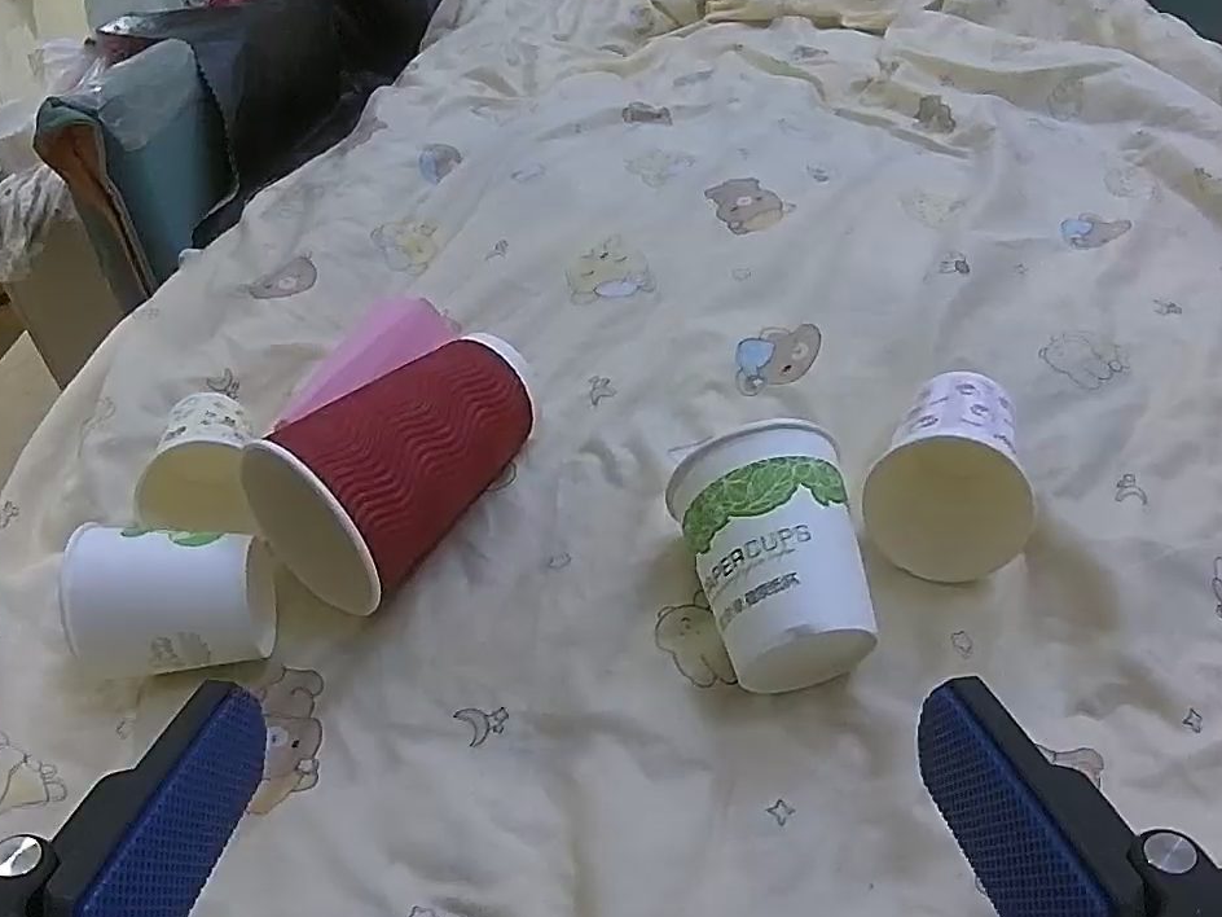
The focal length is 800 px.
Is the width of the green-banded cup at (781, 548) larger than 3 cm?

yes

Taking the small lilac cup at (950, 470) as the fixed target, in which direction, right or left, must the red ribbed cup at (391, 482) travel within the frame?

right

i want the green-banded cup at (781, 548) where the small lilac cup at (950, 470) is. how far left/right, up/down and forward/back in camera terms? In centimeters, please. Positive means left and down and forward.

-7.2, -2.6, 1.5

